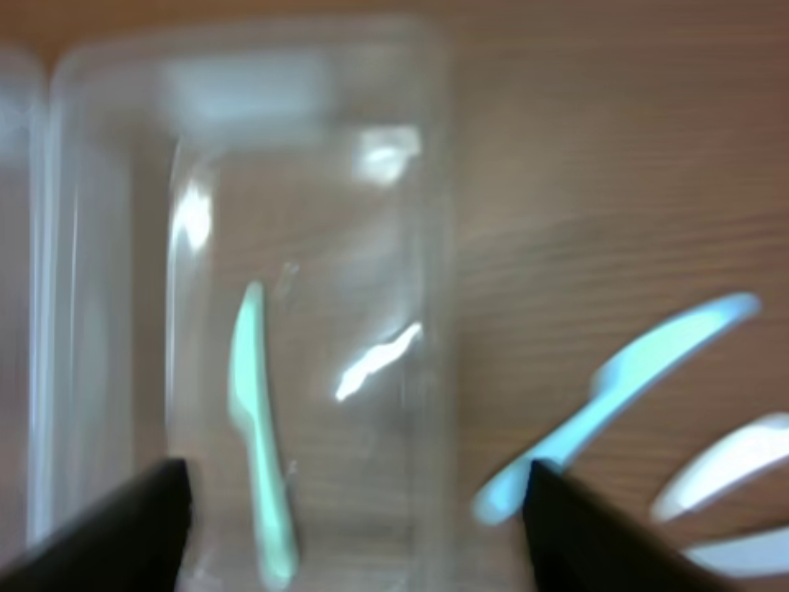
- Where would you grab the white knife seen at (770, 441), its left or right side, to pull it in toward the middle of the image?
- Left
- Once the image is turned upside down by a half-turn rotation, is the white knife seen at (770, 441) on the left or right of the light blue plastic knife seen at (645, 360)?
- Left
